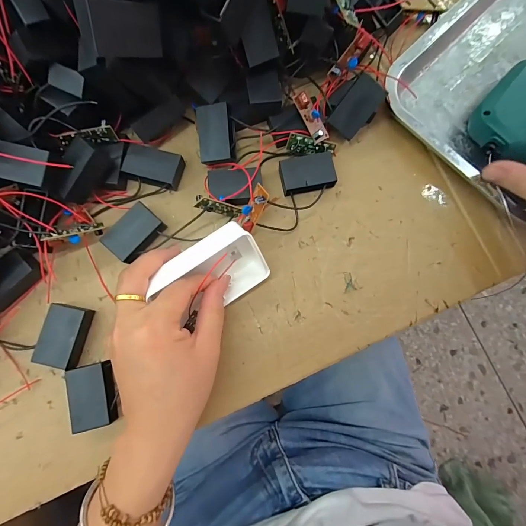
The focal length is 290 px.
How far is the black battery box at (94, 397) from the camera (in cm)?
23.6
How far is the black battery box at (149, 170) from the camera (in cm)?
26.8
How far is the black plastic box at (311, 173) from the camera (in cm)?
27.0
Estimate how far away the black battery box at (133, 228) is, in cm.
25.7
